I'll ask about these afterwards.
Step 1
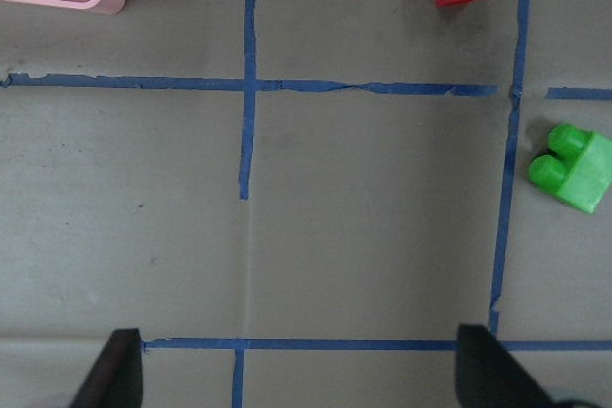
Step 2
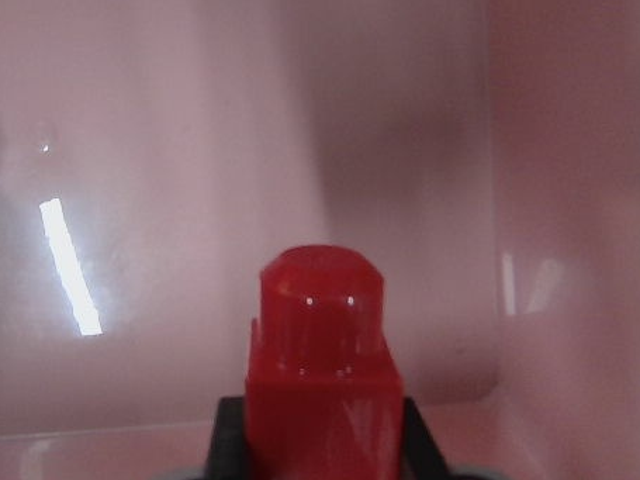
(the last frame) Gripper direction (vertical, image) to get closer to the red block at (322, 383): up.
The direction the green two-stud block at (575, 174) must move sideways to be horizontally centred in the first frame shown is left.
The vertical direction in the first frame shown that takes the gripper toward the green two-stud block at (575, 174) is up.
